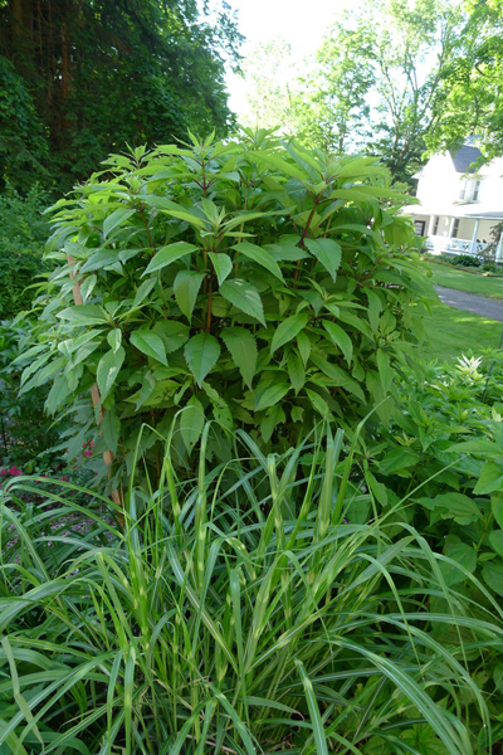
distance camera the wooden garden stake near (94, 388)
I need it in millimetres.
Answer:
Around 1596 mm.
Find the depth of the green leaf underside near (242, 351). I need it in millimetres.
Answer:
Roughly 1443 mm.
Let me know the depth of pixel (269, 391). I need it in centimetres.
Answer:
148.8 cm.
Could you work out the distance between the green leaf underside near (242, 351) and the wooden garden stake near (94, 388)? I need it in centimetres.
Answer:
Around 46.7 cm, point to point.
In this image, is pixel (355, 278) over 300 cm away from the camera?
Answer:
no
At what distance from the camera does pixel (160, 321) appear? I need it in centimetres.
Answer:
148.4 cm from the camera.
